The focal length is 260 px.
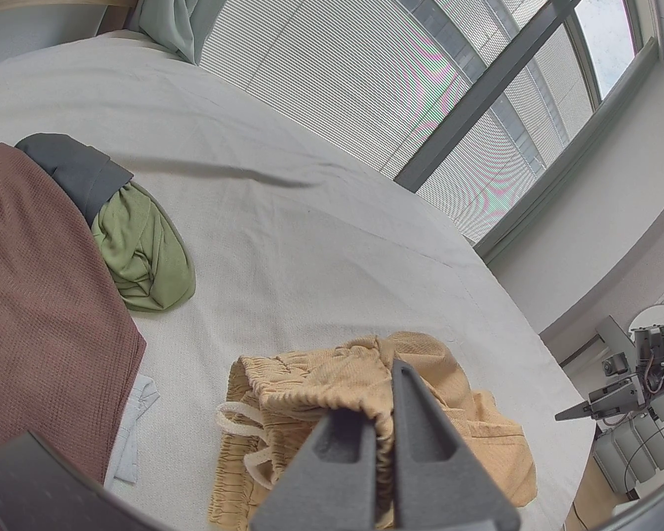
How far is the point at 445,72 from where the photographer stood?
1.02 m

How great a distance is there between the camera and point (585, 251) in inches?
51.31

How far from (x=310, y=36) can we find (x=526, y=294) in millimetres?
2171

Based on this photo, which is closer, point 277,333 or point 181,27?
point 277,333

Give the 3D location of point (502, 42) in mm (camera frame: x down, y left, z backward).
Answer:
(-1248, -920, -904)

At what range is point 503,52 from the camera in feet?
3.11

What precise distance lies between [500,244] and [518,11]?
5.530ft

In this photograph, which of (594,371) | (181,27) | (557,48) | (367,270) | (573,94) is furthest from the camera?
(594,371)

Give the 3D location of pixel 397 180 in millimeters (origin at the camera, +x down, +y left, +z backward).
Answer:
(-517, -391, -1466)

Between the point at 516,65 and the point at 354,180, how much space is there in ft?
3.95

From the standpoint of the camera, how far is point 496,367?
51.3 centimetres

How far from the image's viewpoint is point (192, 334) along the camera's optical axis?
0.24 meters

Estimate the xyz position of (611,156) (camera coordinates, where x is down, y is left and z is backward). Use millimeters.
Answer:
(-787, -2143, -1139)

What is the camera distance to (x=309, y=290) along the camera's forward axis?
380mm

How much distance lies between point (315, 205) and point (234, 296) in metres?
0.32

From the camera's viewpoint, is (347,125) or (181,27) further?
(347,125)

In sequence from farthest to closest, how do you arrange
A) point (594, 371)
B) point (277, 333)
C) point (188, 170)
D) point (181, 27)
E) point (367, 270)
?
point (594, 371) → point (181, 27) → point (367, 270) → point (188, 170) → point (277, 333)

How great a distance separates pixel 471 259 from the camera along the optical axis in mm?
1135

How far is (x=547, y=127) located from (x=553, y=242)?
889mm

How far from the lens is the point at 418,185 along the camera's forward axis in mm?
1406

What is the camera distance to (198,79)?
67.3 cm

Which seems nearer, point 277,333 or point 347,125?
point 277,333

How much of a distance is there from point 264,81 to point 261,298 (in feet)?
3.38
